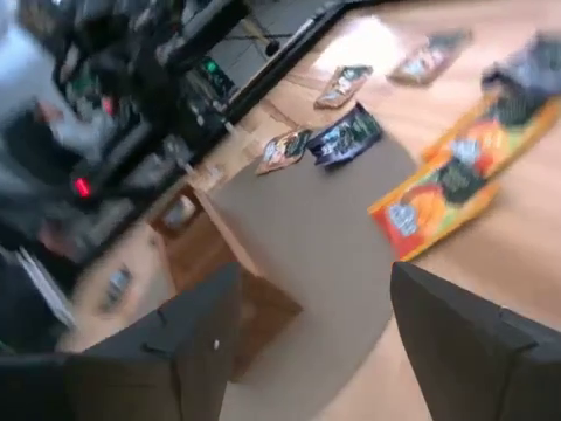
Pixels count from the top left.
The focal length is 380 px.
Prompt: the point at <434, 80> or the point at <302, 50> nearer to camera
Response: the point at <434, 80>

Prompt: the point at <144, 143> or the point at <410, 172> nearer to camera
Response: the point at <410, 172>

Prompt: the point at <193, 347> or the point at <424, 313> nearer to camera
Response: the point at <193, 347>

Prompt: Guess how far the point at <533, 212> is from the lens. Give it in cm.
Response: 21.4cm

